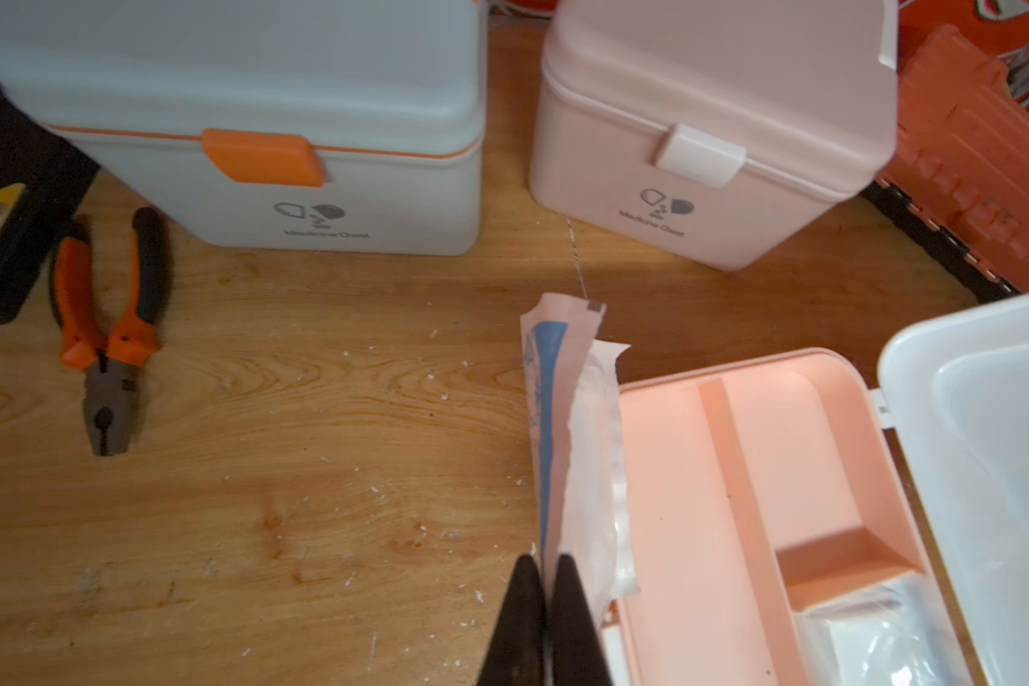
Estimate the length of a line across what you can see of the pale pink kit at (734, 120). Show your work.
True span ≈ 21.2 cm
Edges: (536, 120), (897, 120)
Apparent span = 897 − 536 = 361 px
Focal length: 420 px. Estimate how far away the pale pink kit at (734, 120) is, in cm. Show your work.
Depth = focal length × true span ÷ apparent span = 420 × 21.2 ÷ 361 = 24.7 cm
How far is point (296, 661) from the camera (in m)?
0.261
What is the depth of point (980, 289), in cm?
40.7
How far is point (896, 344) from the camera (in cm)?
22.5
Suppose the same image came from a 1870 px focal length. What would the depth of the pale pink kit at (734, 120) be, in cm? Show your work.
Depth = focal length × true span ÷ apparent span = 1870 × 21.2 ÷ 361 = 109.8 cm
